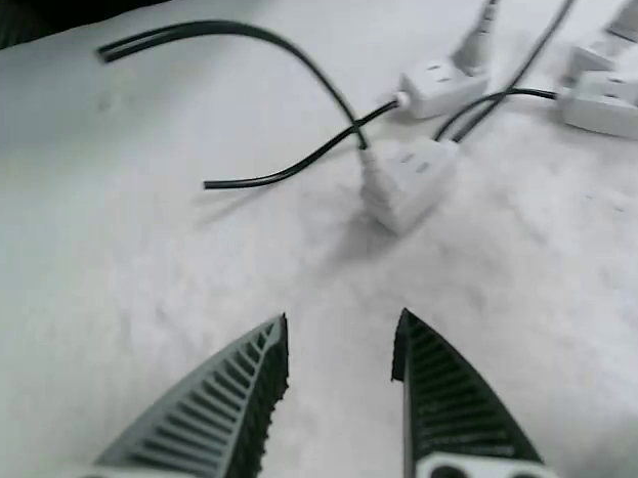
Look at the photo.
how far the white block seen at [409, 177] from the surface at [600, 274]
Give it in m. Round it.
Approx. 0.10 metres.
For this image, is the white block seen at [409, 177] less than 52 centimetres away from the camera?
Yes.
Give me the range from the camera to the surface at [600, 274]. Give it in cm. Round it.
Approx. 22 centimetres.
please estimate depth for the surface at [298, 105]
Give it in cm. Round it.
Approx. 31 centimetres.
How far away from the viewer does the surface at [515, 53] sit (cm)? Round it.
Approx. 30 centimetres.
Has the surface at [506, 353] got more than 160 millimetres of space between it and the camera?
Yes.
